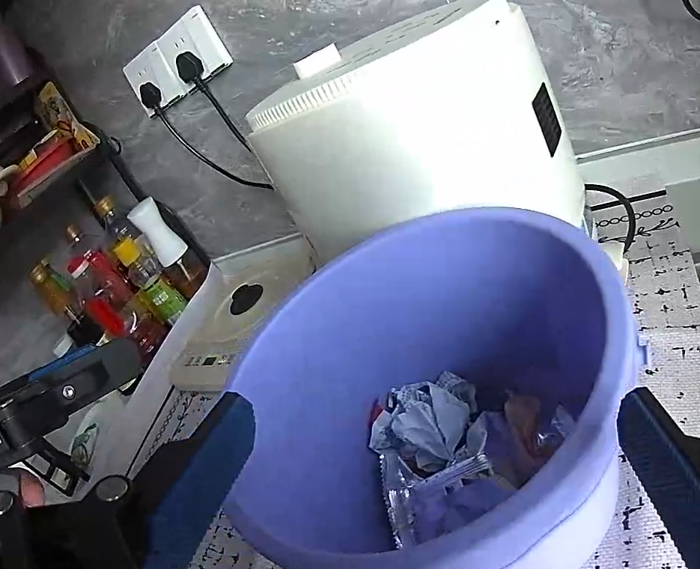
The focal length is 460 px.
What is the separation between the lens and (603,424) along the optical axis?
0.372 feet

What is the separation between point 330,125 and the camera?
0.252 m

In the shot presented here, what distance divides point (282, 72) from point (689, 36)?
441 millimetres

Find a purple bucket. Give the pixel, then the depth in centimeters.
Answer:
(433, 272), 26.5 centimeters

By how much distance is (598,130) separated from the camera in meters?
0.408

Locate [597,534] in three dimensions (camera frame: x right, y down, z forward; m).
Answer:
(0.123, 0.136, 0.191)

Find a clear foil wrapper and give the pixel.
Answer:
(433, 484)

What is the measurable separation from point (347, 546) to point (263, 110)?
0.867 feet

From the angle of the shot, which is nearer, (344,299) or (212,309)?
(344,299)

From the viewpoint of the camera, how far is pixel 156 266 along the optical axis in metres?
0.676

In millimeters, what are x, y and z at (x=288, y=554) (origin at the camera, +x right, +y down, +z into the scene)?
(-25, 92, 139)

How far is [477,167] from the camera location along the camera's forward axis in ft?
0.806

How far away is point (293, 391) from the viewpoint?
0.853ft

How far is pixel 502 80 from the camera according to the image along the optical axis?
0.234m

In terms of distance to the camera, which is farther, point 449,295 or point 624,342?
point 449,295

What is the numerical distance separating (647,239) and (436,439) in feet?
0.932

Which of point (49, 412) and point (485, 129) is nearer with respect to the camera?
point (49, 412)

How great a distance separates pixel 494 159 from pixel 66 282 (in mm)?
699

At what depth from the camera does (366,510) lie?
261mm
